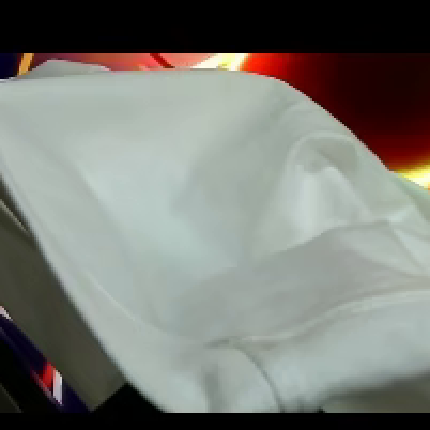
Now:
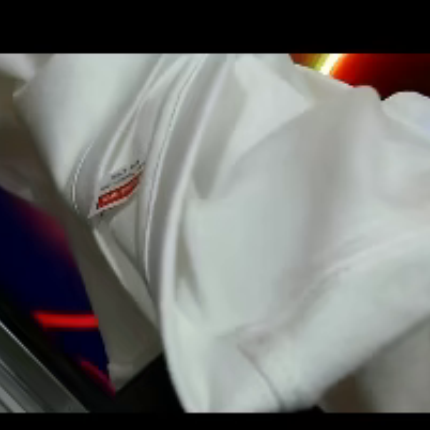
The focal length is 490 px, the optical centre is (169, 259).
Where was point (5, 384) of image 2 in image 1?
out of view
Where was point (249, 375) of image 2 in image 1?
moved
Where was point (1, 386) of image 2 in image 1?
out of view
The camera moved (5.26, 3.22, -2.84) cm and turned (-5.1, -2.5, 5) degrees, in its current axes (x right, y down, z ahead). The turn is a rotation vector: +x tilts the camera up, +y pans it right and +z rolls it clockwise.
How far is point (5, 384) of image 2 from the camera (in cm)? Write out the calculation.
In image 1: out of view, so can't triangulate
Depth by eye: about 42.1 cm
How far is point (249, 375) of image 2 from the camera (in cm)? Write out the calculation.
In image 1: it moved, so can't triangulate
Depth by eye: about 10.8 cm
